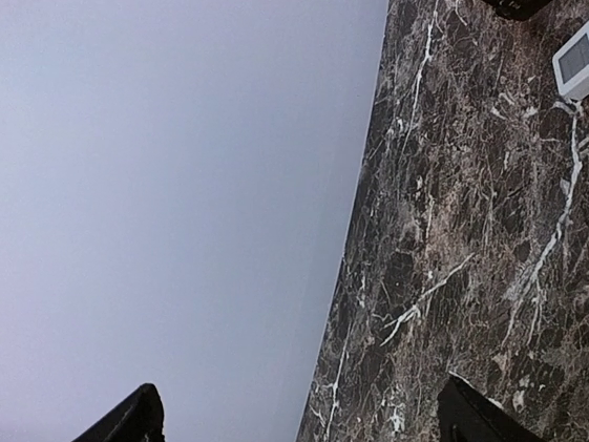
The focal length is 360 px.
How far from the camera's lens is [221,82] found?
1.734ft

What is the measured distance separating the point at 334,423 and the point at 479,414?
0.463m

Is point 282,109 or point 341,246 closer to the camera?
point 282,109

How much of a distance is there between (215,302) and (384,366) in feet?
0.948

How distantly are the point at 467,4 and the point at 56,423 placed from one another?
3.025 feet

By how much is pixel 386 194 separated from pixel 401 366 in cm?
22.1

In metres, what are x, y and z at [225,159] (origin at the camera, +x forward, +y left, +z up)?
(0.540, 0.106, 0.095)

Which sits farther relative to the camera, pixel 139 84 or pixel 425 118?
pixel 139 84

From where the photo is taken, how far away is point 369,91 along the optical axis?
584mm

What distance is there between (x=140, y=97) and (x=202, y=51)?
121 millimetres

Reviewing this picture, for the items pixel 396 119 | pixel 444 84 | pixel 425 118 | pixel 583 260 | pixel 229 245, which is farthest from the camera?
pixel 229 245

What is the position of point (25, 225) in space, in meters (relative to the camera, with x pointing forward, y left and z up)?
(0.469, 0.433, -0.009)

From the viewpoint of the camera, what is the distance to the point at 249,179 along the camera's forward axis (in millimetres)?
551

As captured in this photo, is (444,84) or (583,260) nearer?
(583,260)

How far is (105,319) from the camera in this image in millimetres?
515

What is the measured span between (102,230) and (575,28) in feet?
2.053

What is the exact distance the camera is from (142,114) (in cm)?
50.4

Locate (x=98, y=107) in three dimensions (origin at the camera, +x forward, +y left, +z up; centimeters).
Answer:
(48.5, 30.6, 17.5)

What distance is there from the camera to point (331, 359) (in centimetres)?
52.1

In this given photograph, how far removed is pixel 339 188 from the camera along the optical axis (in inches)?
23.02

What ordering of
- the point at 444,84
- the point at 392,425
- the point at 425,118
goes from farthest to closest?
the point at 425,118, the point at 444,84, the point at 392,425

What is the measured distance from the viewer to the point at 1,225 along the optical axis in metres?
0.456

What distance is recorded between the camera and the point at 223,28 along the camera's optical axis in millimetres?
521
